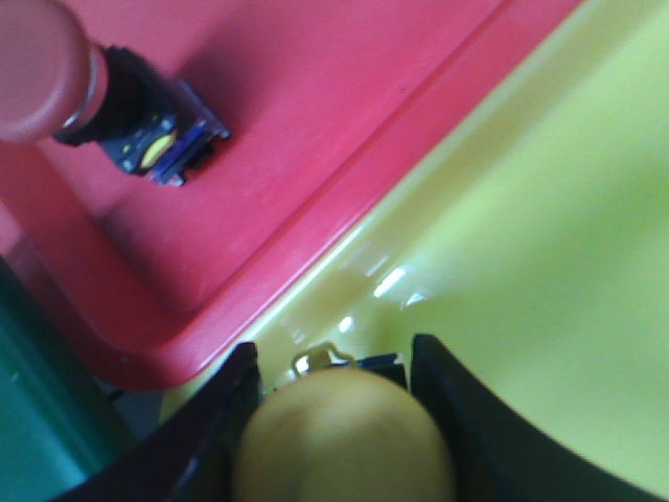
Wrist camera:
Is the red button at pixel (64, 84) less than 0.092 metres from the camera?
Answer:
no
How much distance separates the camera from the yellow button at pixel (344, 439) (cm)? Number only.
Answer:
8.6
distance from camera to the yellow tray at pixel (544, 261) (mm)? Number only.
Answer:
172
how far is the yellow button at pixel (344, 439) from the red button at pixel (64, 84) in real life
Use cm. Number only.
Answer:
10.8
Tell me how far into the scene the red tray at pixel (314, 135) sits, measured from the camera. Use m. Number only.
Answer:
0.192
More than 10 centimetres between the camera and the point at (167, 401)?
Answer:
yes
